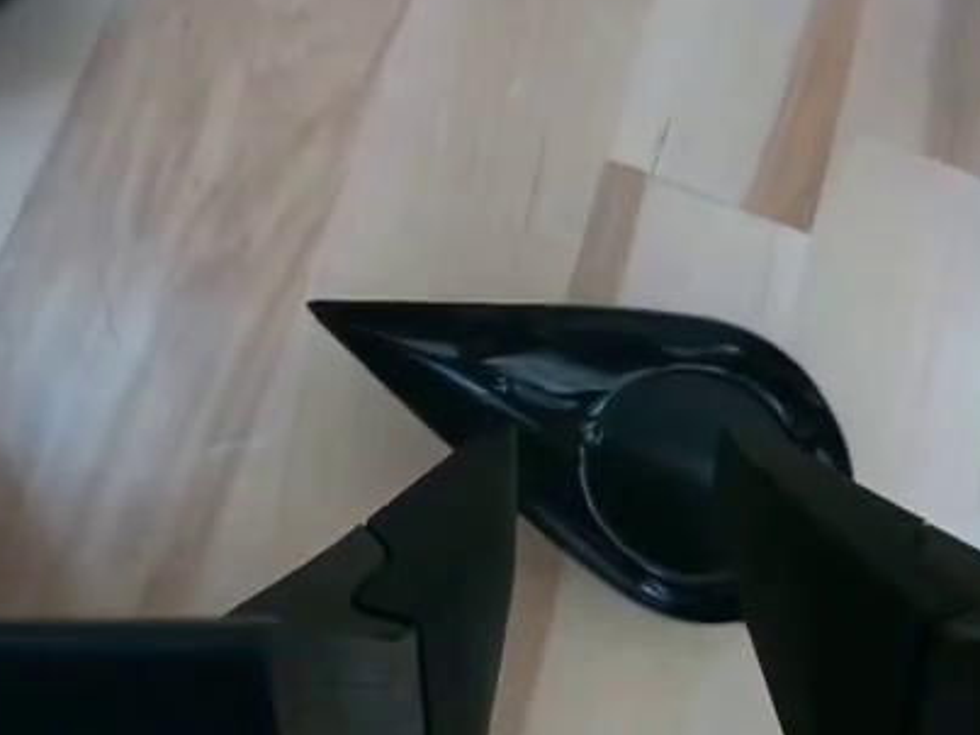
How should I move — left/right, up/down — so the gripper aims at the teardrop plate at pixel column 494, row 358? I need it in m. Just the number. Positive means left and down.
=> 0.019, -0.009
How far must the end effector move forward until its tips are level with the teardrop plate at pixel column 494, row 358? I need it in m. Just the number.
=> 0.017
